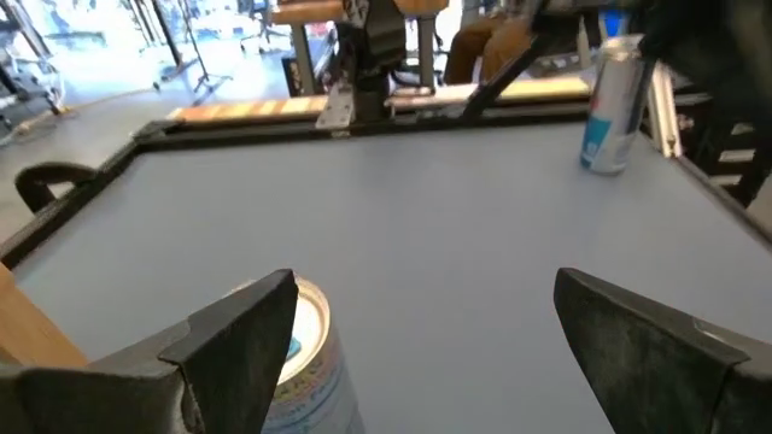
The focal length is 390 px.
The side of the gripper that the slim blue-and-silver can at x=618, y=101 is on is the right.
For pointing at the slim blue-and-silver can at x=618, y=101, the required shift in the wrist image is up.
